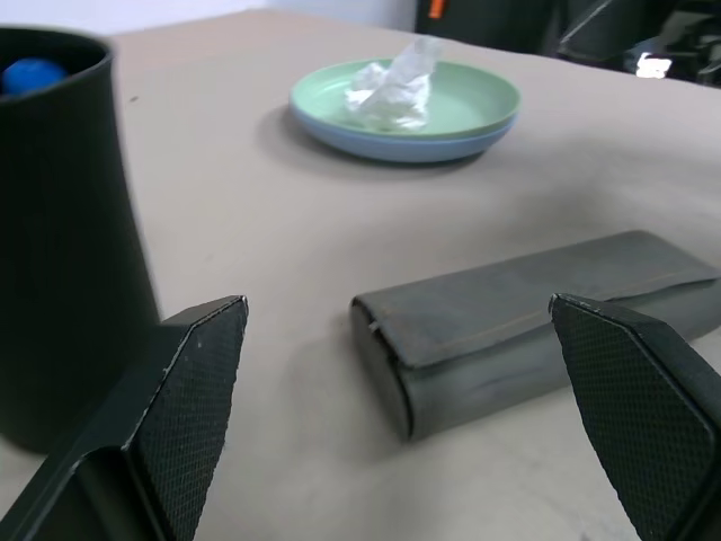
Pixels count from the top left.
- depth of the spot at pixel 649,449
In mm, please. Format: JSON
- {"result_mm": 68}
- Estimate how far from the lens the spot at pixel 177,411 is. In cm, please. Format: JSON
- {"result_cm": 6.6}
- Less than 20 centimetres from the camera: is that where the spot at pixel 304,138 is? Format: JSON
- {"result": false}
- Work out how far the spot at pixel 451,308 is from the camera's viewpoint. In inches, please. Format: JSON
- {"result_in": 6.2}
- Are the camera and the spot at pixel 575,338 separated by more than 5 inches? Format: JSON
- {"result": false}
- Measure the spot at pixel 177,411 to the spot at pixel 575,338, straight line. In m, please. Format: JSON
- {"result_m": 0.078}
